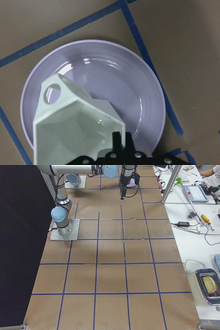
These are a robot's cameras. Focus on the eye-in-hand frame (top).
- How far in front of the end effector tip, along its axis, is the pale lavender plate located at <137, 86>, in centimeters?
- around 7.3 cm
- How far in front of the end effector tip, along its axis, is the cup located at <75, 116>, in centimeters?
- around 6.0 cm
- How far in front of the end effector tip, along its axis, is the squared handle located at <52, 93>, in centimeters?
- around 7.3 cm
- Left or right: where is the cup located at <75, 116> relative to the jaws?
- left
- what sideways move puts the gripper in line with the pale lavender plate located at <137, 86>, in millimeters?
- right 26 mm
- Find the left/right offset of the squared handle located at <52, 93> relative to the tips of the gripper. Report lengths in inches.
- left 3.8 in
